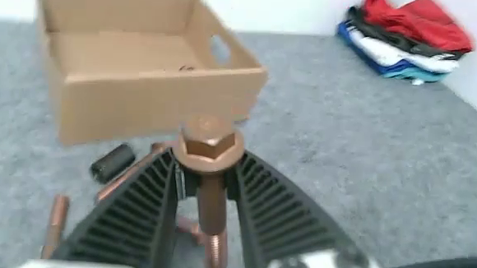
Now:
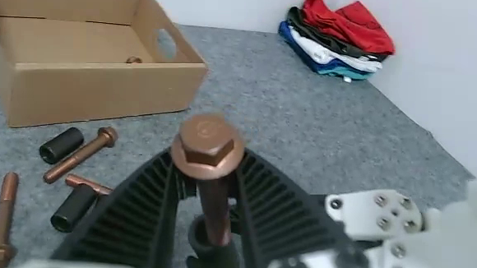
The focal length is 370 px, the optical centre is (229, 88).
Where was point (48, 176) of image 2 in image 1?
[99, 197]
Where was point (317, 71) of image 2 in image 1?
[383, 74]
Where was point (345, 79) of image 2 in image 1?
[414, 82]
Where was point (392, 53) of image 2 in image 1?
[471, 49]
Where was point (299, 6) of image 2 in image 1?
[359, 6]
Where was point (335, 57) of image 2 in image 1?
[402, 57]
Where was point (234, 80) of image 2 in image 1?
[293, 87]
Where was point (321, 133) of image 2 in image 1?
[395, 143]
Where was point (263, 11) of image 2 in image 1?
[319, 12]
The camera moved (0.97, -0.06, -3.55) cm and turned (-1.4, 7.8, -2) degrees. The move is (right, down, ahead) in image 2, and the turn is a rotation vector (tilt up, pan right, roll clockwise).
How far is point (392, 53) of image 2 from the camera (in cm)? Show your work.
In image 1: (471, 49)
Lens distortion: small
Without the rotation = (471, 49) rotated by (1.4, -7.8, 2) degrees = (406, 50)
Shift in x = 406 - 392 = 14 px
Pixels from centre = 406 - 229 = 177 px
Depth = (focal length * move right - pixels from centre * move ahead) / shift = (370 * 0.97 - 177 * (-3.55)) / 14 = (358.9 - (-628.35)) / 14 = 987.25 / 14 = 70.5 cm
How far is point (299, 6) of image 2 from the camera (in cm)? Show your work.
In image 1: (359, 6)
Lens distortion: small
Without the rotation = (359, 6) rotated by (1.4, -7.8, 2) degrees = (308, 3)
Shift in x = 308 - 299 = 9 px, too small to triangulate
Depth by eye ≈ 74.7 cm
